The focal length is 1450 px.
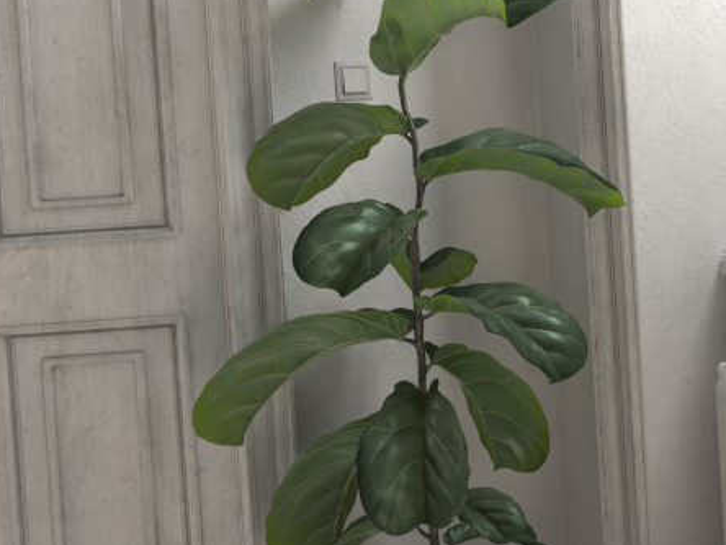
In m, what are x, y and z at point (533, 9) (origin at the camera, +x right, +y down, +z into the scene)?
(0.27, -0.42, 2.29)

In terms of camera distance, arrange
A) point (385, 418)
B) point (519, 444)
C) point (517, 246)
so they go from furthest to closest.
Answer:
point (517, 246) → point (519, 444) → point (385, 418)

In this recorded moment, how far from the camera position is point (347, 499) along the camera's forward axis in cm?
300

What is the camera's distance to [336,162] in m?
2.88

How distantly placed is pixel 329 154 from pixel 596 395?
2.43 ft

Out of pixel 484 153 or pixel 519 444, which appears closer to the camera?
pixel 484 153

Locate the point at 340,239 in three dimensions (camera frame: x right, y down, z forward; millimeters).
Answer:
(-36, -56, 2472)

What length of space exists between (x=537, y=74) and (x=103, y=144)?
3.04 feet

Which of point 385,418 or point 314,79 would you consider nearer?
point 385,418

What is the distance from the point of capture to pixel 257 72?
288 centimetres

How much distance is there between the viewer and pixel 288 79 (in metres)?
2.94

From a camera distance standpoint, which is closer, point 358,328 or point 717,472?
point 358,328

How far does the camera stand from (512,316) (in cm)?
256

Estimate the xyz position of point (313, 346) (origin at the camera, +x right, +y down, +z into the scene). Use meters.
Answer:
(-0.09, 0.13, 2.70)

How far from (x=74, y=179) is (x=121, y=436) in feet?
1.70

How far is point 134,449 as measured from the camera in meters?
2.99

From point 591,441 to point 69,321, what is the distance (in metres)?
1.09

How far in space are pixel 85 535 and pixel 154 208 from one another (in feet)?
2.18

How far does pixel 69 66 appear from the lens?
2920 millimetres

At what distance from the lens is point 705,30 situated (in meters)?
2.86

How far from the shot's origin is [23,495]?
3.00m

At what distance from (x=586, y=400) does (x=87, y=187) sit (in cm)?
112

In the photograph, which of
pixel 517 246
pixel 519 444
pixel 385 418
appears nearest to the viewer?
pixel 385 418
